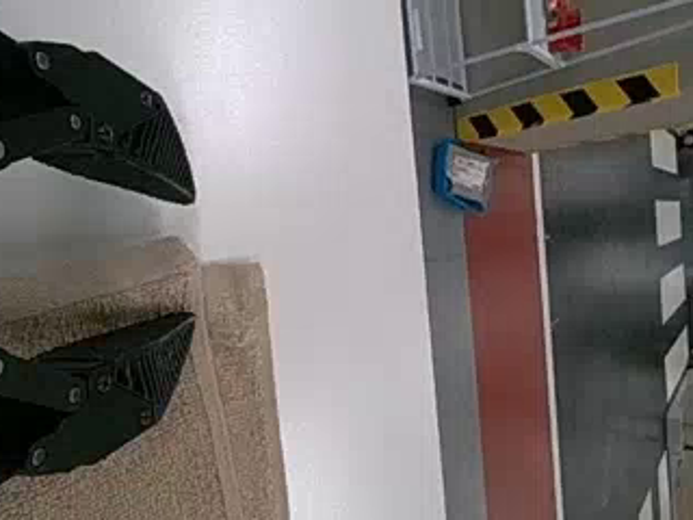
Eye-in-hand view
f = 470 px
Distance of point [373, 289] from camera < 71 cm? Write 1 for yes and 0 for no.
1

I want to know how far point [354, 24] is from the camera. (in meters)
0.303 m

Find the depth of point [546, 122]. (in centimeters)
176.5 cm

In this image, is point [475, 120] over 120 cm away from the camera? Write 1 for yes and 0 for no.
1

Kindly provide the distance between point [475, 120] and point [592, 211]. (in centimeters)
207.2 cm

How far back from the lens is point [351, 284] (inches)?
11.6 in

